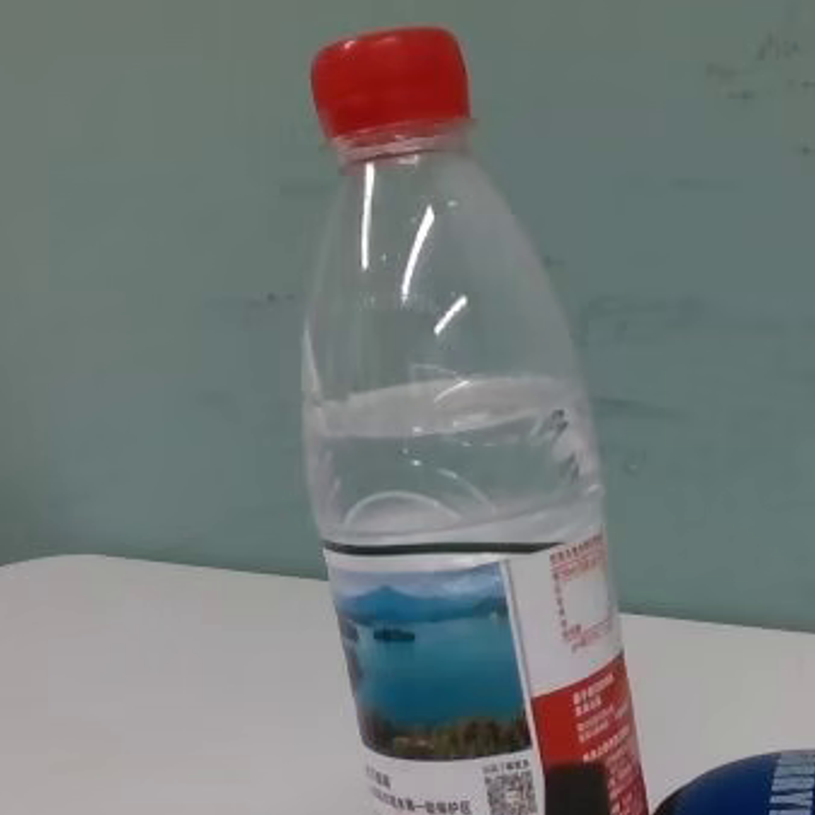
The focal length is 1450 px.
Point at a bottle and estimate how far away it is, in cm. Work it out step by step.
Location: (454, 478)
Edges: (317, 524), (601, 483)
Span in the image = √((601 - 317)² + (524 - 483)²) = 287 px
True span ≈ 6.1 cm
Distance from the camera = focal length × true span / span in the image = 1450 × 6.1 / 287 = 30.8 cm
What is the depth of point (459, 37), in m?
0.651
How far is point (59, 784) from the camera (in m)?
0.561
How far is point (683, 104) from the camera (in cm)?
58.6
